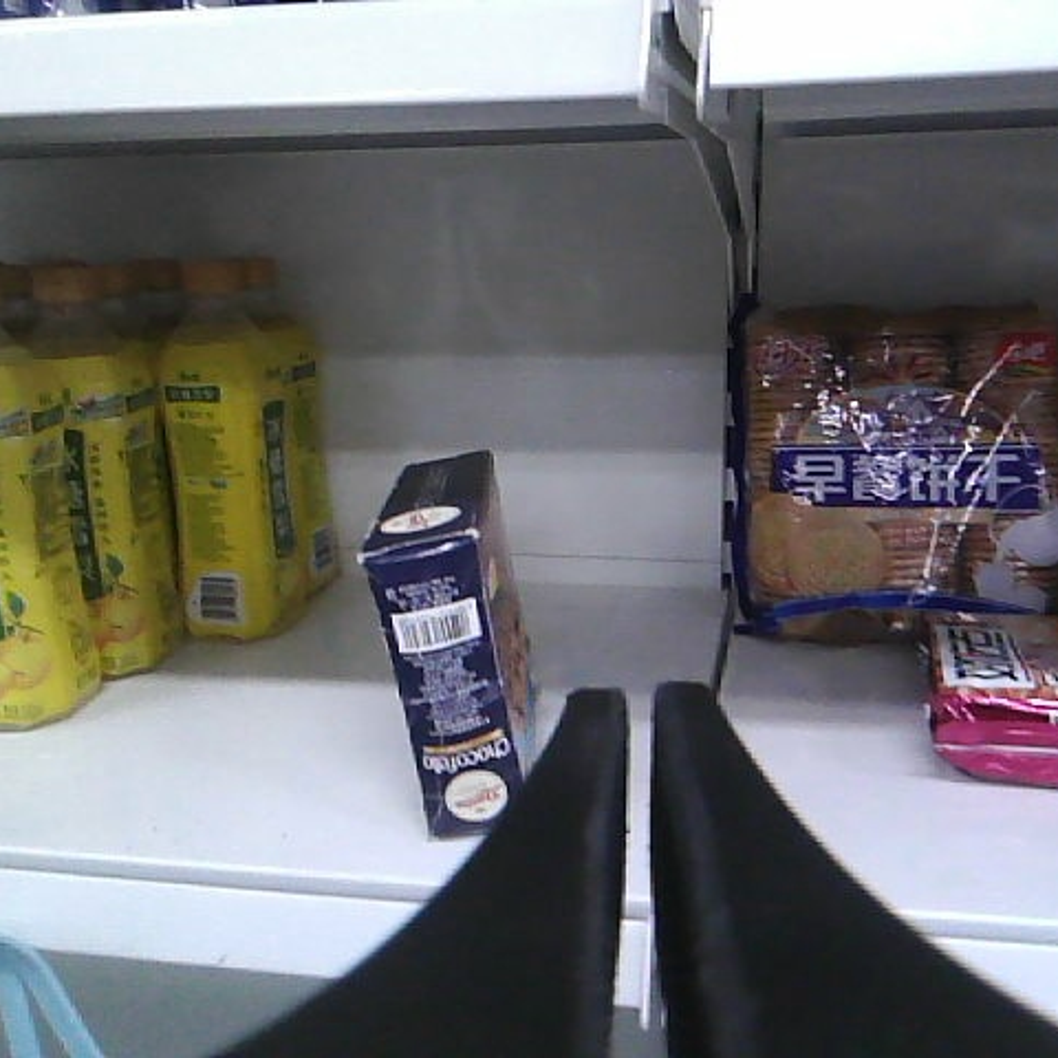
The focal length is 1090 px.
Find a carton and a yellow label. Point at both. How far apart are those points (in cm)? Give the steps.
Carton: pixel (435, 556), depth ≈ 39.1 cm
Yellow label: pixel (18, 660), depth ≈ 51.2 cm
Difference across the image ≈ 22.1 cm
Depth difference = 51.2 − 39.1 = 12.1 cm
Total distance = √(difference across the image² + depth difference²) = √(22.1² + 12.1²) = 25.2 cm
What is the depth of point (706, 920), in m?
0.075
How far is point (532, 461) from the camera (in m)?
0.702
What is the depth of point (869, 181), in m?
0.613
